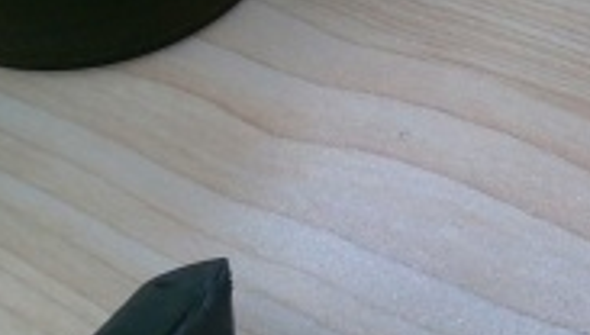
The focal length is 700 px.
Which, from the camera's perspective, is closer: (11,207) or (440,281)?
(440,281)

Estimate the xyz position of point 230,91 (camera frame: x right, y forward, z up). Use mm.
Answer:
(-12, 142, 14)

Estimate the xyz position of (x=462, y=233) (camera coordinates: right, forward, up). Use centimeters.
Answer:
(2.8, 11.6, -1.1)

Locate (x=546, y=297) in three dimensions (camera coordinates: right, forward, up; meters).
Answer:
(0.040, 0.106, -0.021)

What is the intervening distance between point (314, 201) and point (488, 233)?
31 millimetres

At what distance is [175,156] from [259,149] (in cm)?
1.5

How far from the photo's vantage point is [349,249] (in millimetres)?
117

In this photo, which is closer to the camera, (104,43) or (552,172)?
(552,172)

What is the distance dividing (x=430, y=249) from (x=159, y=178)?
0.05 meters

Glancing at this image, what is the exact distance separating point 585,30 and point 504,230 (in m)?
0.05

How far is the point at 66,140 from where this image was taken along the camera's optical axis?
0.459 feet

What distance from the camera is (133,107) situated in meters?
0.14

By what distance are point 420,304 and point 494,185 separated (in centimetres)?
2.7

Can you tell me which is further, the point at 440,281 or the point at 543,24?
the point at 543,24

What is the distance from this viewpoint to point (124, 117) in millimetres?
141

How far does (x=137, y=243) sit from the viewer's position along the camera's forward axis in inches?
4.87

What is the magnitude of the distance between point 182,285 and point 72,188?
58mm

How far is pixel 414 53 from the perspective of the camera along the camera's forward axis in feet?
0.47

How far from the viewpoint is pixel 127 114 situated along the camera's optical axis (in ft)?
0.47

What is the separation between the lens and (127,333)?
0.07m

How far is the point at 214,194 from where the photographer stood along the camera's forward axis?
0.13m
